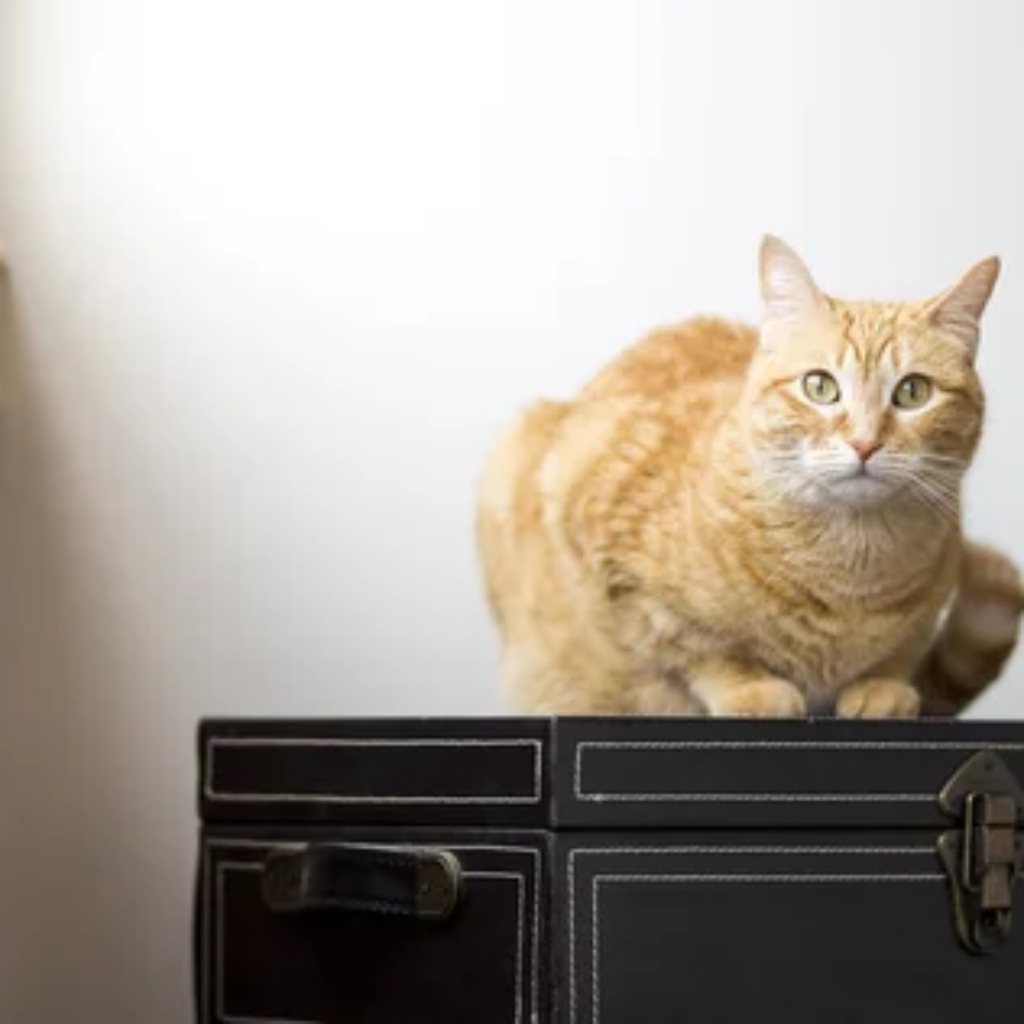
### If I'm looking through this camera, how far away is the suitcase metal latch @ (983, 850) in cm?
167 centimetres, roughly.

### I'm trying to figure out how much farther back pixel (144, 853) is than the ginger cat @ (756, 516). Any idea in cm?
Close to 29 centimetres.

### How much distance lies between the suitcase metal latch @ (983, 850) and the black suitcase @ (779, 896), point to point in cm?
Somewhere around 10 centimetres.

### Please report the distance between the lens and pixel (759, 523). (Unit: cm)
Maybe 171 centimetres.

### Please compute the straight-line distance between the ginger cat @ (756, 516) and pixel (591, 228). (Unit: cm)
Around 40 centimetres, point to point.

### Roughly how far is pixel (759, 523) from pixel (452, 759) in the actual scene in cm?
Straight line: 18 centimetres.

